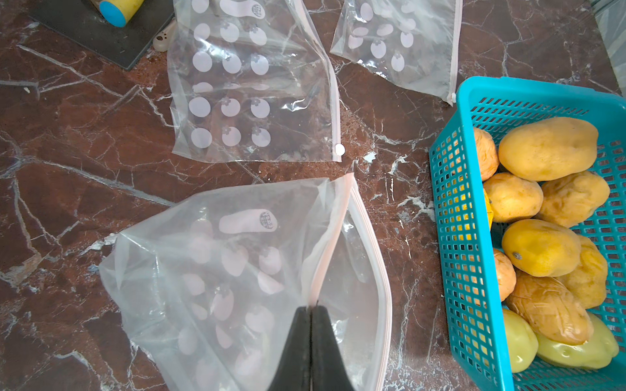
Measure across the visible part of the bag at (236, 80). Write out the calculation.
Physical size ≈ 21.7 cm
Endpoints: (169, 81), (336, 80)
Apparent size = √((336 - 169)² + (81 - 80)²) = 167 px
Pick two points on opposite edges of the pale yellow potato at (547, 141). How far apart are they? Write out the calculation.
Physical size ≈ 6.7 cm
Endpoints: (542, 120), (557, 178)
Apparent size = √((557 - 542)² + (178 - 120)²) = 60 px
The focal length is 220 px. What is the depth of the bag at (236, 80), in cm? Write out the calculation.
Depth = focal length × physical size / apparent size = 220 × 21.7 / 167 = 28.6 cm
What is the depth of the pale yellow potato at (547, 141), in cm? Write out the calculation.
Depth = focal length × physical size / apparent size = 220 × 6.7 / 60 = 24.6 cm
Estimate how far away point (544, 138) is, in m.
0.254
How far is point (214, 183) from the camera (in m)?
0.283
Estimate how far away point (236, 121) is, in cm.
29.5
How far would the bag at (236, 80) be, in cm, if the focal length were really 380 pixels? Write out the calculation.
Depth = focal length × physical size / apparent size = 380 × 21.7 / 167 = 49.4 cm
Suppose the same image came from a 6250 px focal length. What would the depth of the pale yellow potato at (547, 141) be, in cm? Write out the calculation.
Depth = focal length × physical size / apparent size = 6250 × 6.7 / 60 = 697.9 cm
